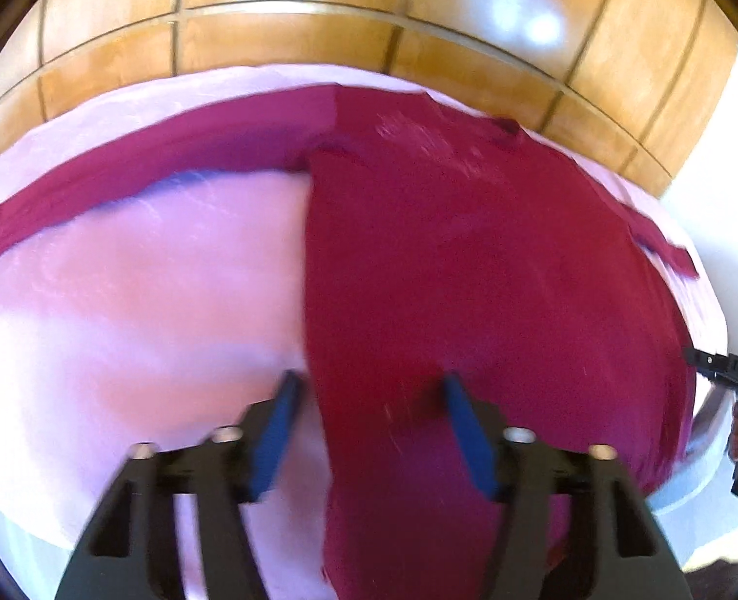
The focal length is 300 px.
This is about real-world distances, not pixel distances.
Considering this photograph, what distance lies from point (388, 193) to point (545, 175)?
0.737 ft

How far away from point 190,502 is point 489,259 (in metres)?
0.206

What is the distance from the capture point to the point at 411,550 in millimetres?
85

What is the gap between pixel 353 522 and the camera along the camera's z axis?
0.090 metres

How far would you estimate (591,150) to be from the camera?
1.965ft

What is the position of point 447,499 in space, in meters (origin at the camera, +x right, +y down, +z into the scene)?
(0.032, 0.080, 0.099)

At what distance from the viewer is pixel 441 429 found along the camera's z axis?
115 millimetres

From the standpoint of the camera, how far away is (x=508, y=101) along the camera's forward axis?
0.505 m

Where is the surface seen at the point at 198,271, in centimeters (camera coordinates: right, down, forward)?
(-9.5, -1.6, 14.8)

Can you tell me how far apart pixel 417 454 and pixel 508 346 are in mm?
73

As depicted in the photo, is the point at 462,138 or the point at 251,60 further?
the point at 251,60

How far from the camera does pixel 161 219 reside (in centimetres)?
16.2

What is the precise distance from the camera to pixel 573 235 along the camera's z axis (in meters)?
0.234

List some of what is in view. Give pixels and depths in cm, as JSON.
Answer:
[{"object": "pink-covered table", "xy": [130, 294], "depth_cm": 12.9}]

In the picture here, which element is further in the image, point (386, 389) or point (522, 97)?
point (522, 97)

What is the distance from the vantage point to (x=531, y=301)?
0.557 feet

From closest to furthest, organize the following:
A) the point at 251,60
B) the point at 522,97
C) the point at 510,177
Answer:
the point at 510,177
the point at 251,60
the point at 522,97

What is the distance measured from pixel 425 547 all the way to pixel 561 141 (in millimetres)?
863
